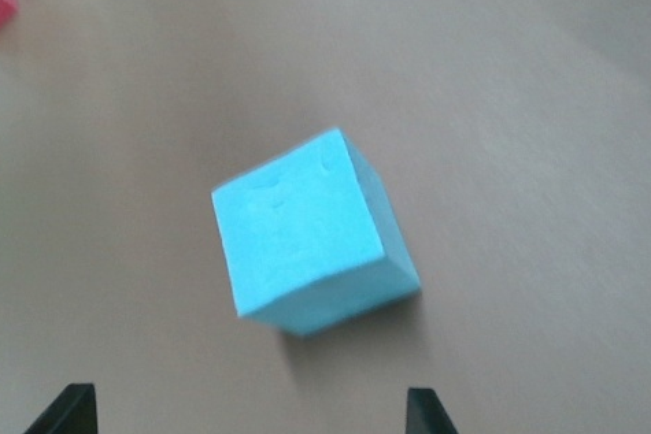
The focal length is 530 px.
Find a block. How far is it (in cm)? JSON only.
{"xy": [317, 255], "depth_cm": 19.6}
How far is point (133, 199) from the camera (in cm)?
32.9
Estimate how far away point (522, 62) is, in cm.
25.0
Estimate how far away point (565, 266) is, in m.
0.213
